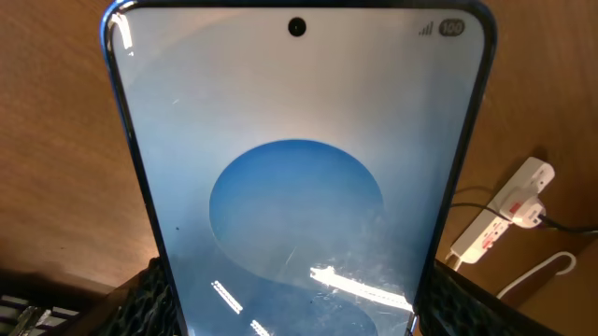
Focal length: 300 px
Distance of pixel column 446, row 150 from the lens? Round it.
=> Around 7 cm
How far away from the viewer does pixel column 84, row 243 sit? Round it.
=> Around 30 cm
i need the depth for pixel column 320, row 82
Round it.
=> Around 7 cm
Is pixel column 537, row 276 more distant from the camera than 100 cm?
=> No
